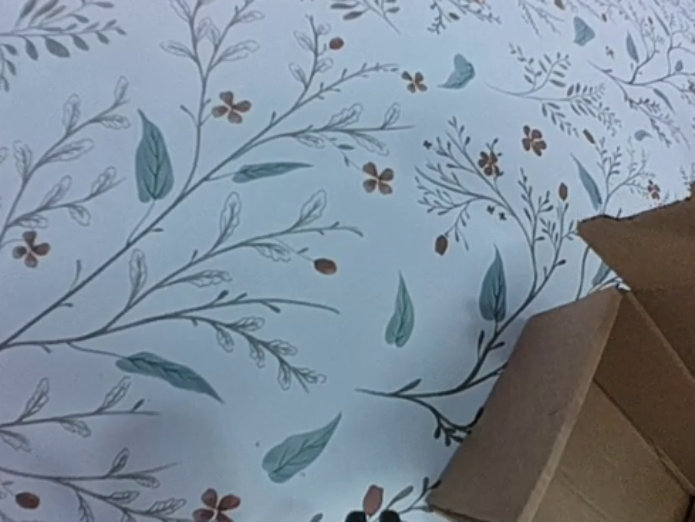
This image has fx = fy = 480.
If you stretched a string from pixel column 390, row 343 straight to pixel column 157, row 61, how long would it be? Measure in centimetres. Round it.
about 14 cm

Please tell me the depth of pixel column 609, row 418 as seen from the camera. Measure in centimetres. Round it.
about 20 cm

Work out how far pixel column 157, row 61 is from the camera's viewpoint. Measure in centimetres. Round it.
about 16 cm

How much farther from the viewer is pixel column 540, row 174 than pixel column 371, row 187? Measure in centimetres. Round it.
about 4 cm

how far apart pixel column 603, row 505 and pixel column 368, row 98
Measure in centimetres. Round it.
about 22 cm

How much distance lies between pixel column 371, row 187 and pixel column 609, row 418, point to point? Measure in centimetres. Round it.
about 16 cm

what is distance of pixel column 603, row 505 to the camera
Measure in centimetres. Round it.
about 19 cm

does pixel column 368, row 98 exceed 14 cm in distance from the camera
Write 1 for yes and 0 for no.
1

